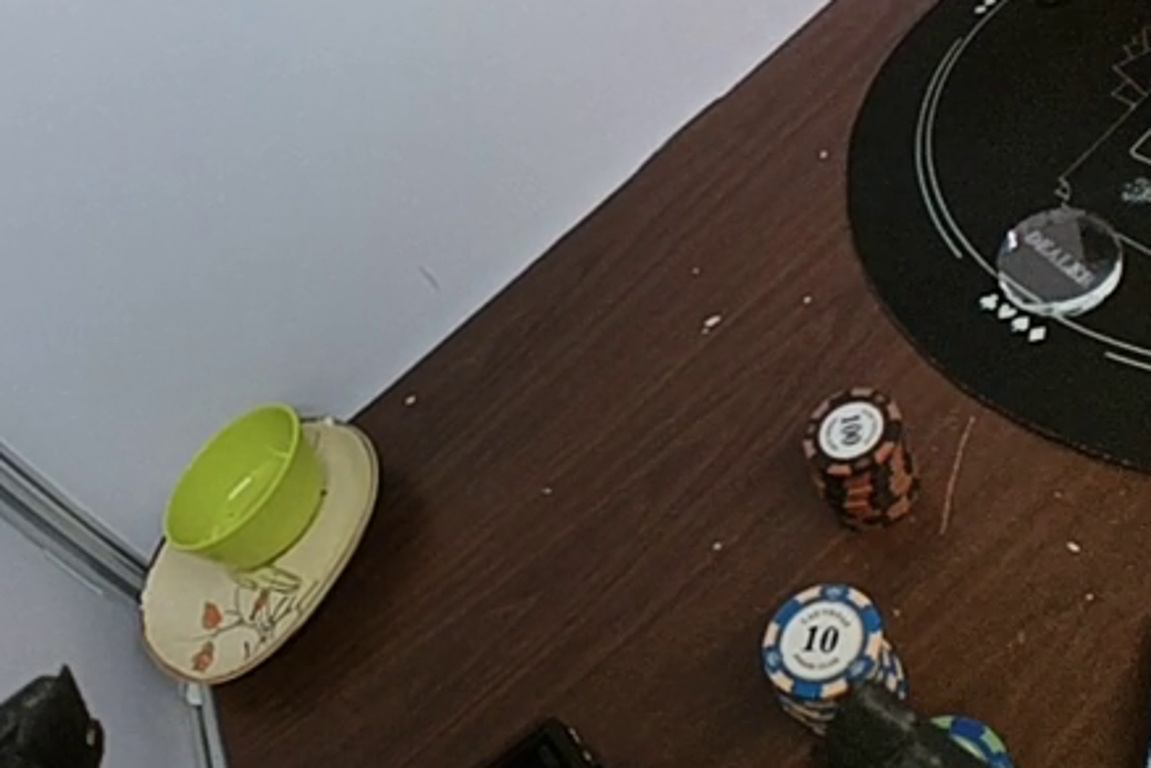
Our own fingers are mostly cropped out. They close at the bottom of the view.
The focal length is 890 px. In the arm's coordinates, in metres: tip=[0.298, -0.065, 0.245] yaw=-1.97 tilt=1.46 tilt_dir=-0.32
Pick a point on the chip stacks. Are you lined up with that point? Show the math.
Chip stacks: at (823, 640)
Spot straight below the gripper: below the image
Gap right in the image ≈ 0.020 m
Gap up in the image ≈ 0.101 m
Image right, in the arm's axes = (cos(yaw), sin(yaw)) = (cos(-1.97), sin(-1.97)) = (-0.389, -0.921)
Image up, in the arm's axes = (-sin(yaw), cos(yaw)) = (0.921, -0.389)
Move = gap right × image right + gap up × image up = 0.020 × (-0.389, -0.921) + 0.101 × (0.921, -0.389) = (0.085, -0.058) m
New position = tip + move = (0.298, -0.065) + (0.085, -0.058) = (0.383, -0.123) m
Length of the move = √(0.085² + (-0.058)²) = 0.103 m
Lined up (within 0.02 m)? 0.103 ≥ 0.02, so no
